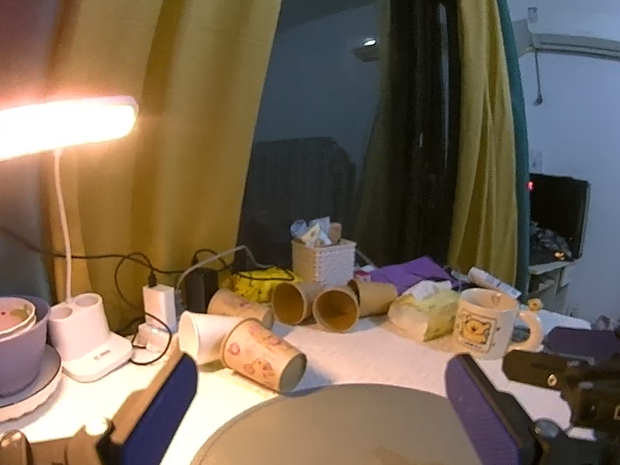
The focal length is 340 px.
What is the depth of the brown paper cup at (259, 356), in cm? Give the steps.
Actual size: about 9.8 cm
Opposite edges: (228, 334), (297, 382)
Apparent size = sqrt((297 - 228)^2 + (382 - 334)^2) = 84 px
Depth = focal length * actual size / apparent size = 340 * 9.8 / 84 = 39.7 cm
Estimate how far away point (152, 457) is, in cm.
8.0
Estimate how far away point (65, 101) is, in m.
0.202
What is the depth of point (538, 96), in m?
1.741
